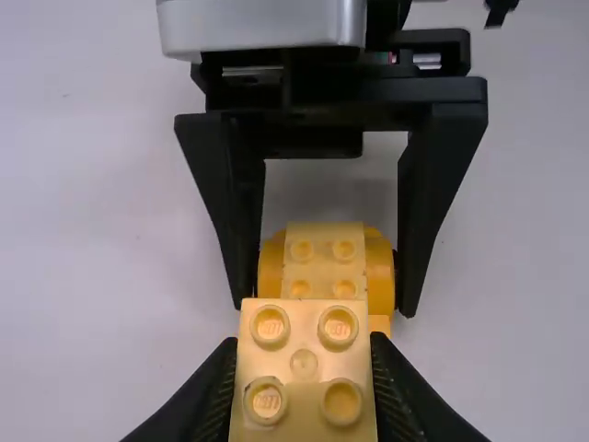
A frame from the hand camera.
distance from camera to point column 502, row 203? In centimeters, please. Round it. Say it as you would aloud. nineteen centimetres
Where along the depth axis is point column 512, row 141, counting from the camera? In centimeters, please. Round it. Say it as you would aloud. twenty-one centimetres
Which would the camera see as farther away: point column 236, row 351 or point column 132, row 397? point column 132, row 397
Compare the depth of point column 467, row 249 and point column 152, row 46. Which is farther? point column 152, row 46
